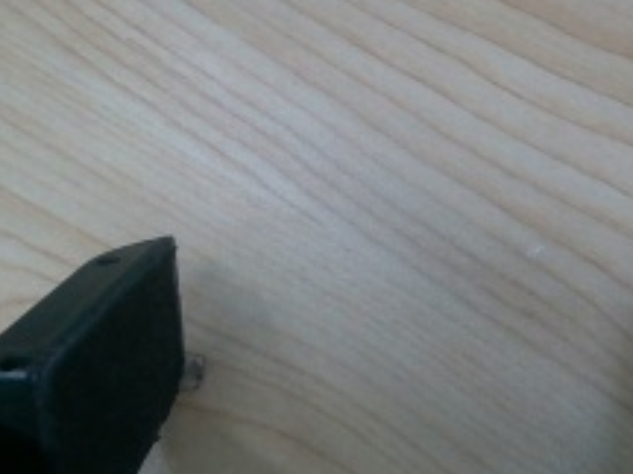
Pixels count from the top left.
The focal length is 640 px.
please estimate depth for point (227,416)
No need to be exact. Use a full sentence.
The camera depth at point (227,416) is 10 centimeters.
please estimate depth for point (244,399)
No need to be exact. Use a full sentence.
The camera depth at point (244,399) is 10 centimeters.
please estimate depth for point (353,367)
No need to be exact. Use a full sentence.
The camera depth at point (353,367) is 10 centimeters.
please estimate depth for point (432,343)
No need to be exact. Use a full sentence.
The camera depth at point (432,343) is 10 centimeters.
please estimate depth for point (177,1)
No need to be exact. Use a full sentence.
The camera depth at point (177,1) is 15 centimeters.
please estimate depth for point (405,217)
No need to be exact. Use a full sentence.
The camera depth at point (405,217) is 11 centimeters.
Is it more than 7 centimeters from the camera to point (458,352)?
Yes.
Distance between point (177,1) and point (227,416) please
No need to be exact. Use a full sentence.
Point (177,1) and point (227,416) sit about 9 centimeters from each other.
